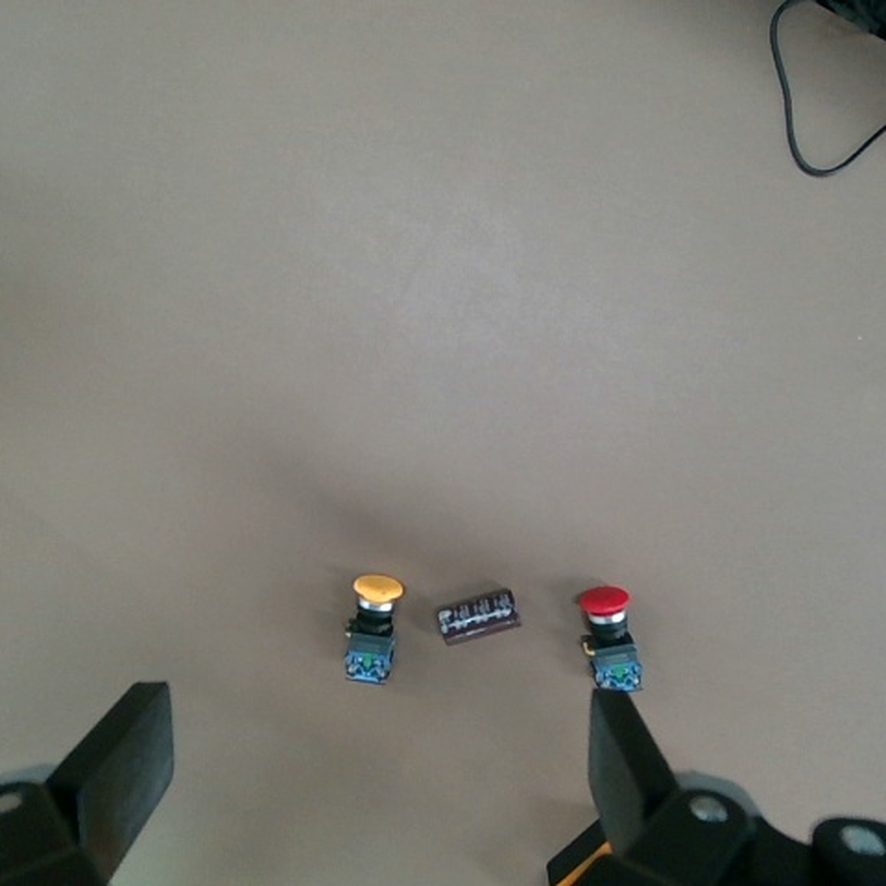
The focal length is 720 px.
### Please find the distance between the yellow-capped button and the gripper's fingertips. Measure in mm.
From the fingertips, the distance to the yellow-capped button comes to 395 mm.

